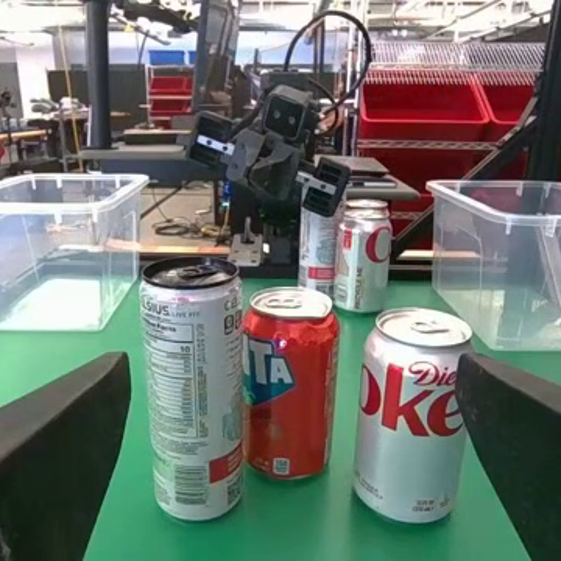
> If you faced the camera, which of your ears, right or left, would be farther from the Diet Coke?
Right.
> Sweeping sideways from the photo's centre, which direction gets you to the Diet Coke before you hit the edge, right or left?
Right.
